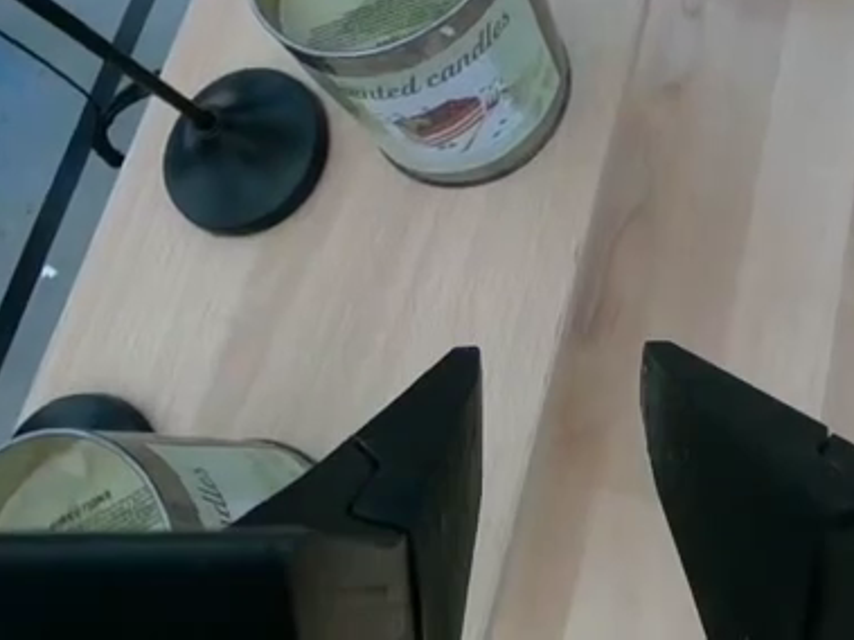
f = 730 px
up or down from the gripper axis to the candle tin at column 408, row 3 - up
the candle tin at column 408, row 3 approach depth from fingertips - 12cm
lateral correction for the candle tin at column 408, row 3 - left
